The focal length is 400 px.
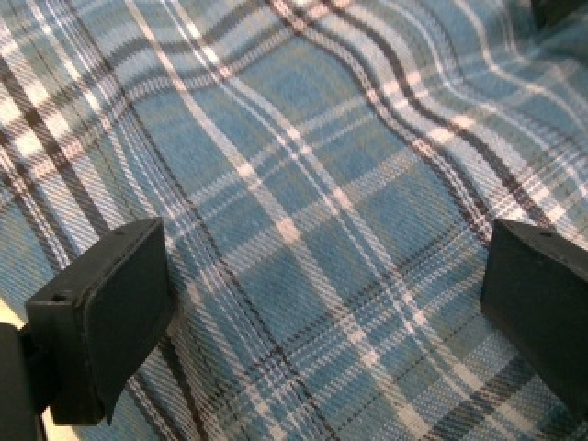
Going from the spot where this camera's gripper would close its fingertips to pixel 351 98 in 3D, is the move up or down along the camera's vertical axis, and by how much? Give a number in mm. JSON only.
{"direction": "up", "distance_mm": 46}

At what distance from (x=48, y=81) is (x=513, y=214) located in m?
0.141

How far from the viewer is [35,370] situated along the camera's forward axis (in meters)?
0.060

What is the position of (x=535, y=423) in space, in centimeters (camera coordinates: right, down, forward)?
(5.4, 4.5, 8.8)

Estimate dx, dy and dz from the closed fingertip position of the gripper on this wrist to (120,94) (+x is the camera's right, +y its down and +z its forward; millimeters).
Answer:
(-61, -45, 5)

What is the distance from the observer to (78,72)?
0.121 metres

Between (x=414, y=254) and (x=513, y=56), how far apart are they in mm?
88

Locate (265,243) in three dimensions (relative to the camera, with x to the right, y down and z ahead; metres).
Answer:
(-0.008, 0.006, 0.108)

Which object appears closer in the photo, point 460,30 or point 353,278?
point 353,278

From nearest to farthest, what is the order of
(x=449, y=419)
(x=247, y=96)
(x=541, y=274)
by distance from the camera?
(x=541, y=274), (x=449, y=419), (x=247, y=96)

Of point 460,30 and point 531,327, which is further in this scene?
point 460,30

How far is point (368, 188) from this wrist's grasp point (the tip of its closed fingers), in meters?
0.021

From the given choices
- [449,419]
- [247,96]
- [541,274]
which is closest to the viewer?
[541,274]

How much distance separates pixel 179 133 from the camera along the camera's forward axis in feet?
0.380

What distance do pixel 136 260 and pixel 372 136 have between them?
78 millimetres

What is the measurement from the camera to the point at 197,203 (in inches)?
4.29

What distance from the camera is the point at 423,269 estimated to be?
112mm

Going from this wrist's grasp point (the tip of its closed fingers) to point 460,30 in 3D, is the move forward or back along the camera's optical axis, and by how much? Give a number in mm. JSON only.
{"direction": "forward", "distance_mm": 23}

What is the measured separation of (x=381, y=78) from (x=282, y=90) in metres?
0.033

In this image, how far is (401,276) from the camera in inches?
4.35

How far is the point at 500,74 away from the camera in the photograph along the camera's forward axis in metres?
0.139

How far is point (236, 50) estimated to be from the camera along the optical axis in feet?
0.430

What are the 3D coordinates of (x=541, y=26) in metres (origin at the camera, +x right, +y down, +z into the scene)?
(0.090, -0.070, 0.144)

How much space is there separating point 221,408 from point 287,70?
0.331 ft

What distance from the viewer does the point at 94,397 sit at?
0.065 meters

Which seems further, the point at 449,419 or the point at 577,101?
the point at 577,101

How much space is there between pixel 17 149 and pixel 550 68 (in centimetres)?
17.7
